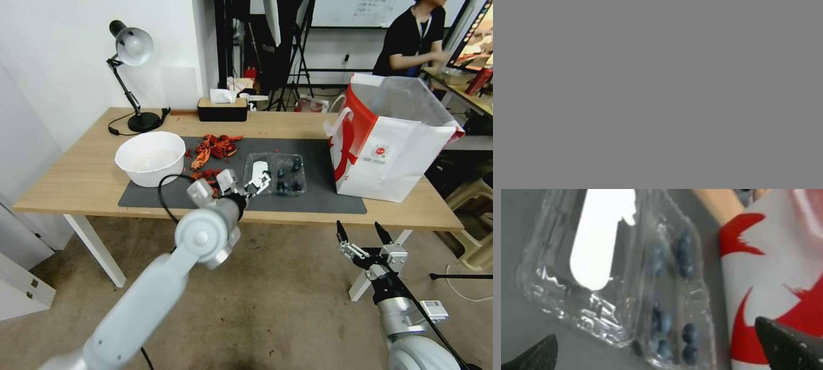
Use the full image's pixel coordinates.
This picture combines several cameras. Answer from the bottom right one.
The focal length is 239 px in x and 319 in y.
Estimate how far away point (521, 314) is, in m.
0.169
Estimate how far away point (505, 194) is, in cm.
18.8
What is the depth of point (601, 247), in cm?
21.2
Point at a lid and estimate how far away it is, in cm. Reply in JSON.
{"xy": [596, 242], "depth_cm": 21.1}
